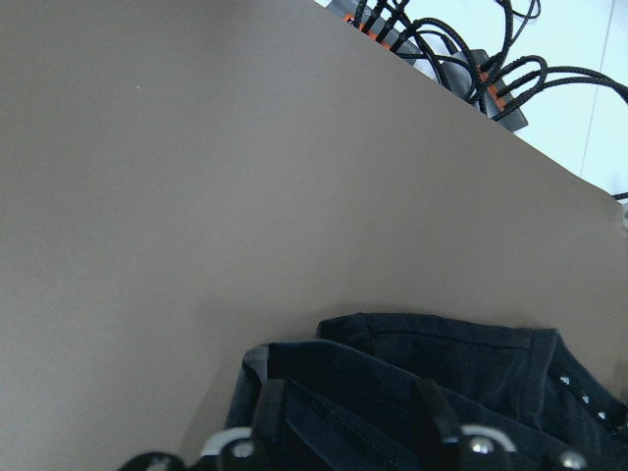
| the surface at 511,89 z-depth (cm) | 43 |
| Euclidean distance the surface at 229,389 to the surface at 181,368 (cm) | 3 |
| the surface at 229,389 distance to camera (cm) | 24 |
| the surface at 175,439 depth (from camera) (cm) | 22 |
| viewer distance to the surface at 274,59 (cm) | 31 |
| nearer of the surface at 150,417 and the surface at 453,111 | surface at 150,417 |
| the surface at 274,59 distance from the surface at 453,111 (cm) | 14 |
